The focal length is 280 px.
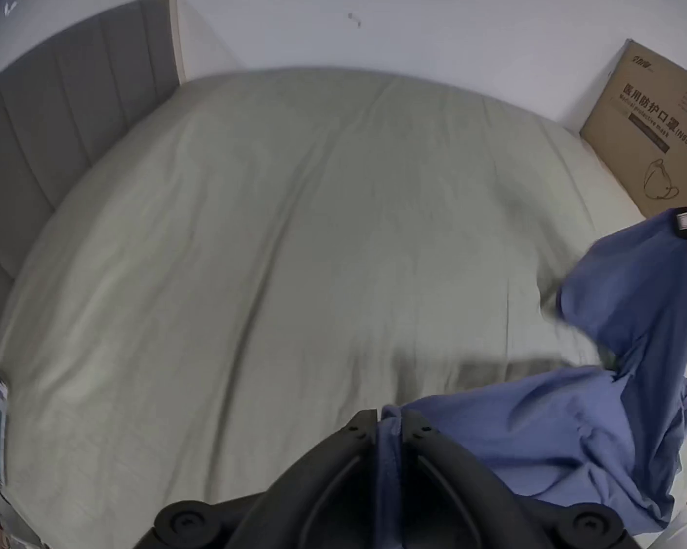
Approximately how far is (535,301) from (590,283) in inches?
2.83

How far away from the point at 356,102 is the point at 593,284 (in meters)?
0.570

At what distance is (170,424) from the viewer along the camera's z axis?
19.3 cm

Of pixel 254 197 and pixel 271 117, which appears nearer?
pixel 254 197

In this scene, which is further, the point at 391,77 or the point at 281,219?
the point at 391,77

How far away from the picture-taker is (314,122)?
18.66 inches

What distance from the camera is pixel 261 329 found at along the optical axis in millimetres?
249

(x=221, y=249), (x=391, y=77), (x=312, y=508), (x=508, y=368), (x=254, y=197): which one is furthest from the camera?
(x=391, y=77)

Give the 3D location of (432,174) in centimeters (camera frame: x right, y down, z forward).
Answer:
(13.2, -15.7, 39.5)

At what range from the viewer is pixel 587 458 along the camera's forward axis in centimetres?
15.7

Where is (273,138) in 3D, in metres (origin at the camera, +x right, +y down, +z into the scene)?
(-0.127, -0.232, 0.436)

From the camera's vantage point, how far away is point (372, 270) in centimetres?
28.9

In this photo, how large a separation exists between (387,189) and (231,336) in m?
0.268

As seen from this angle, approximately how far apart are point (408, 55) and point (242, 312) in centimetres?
88.3

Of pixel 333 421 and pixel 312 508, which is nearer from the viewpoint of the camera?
pixel 312 508

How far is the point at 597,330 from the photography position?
0.748 ft

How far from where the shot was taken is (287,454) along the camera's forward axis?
18.8 cm

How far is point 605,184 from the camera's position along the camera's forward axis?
498 mm

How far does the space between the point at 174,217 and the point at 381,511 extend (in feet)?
1.263

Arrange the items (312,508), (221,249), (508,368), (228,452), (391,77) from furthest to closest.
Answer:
1. (391,77)
2. (221,249)
3. (508,368)
4. (228,452)
5. (312,508)

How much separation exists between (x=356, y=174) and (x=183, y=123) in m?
0.441

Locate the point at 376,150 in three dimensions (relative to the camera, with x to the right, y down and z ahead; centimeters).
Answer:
(4.8, -20.3, 42.4)

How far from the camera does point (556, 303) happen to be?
0.271 m
